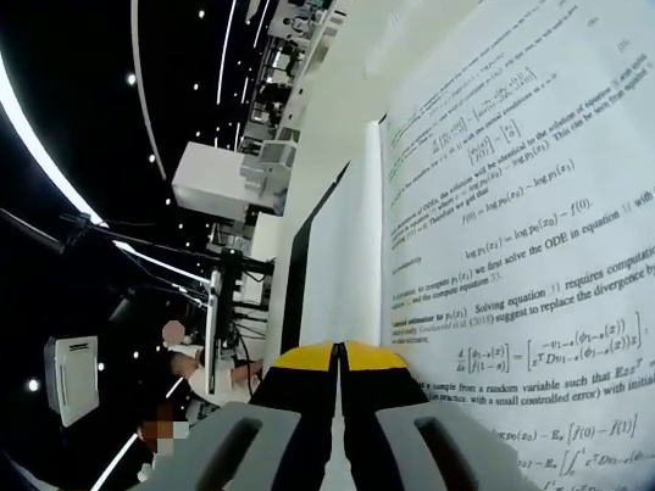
### For the log: distance between the spot at (393, 174) and the spot at (482, 133) (millimeters)?
62

### How far are the spot at (433, 207) and the spot at (449, 388) from each other (millimeters)?
69

### Quick one: the spot at (433, 207) or the spot at (393, 174), which is farther out from the camera?
spot at (393, 174)

